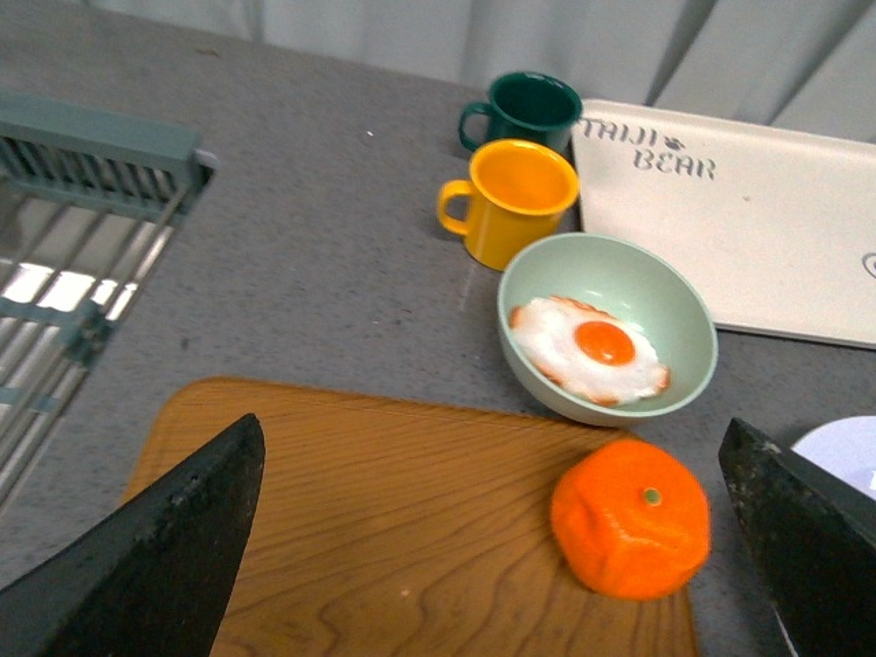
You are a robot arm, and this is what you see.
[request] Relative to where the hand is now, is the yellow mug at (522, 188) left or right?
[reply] Right!
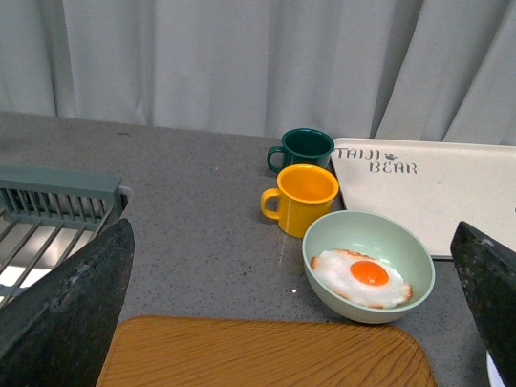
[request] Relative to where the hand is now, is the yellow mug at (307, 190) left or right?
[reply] Right!
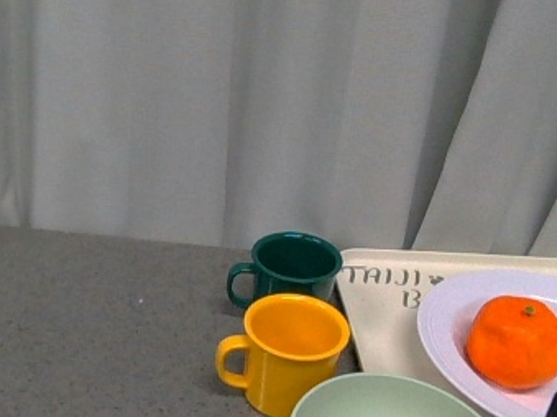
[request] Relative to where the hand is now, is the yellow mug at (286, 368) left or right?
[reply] Right!
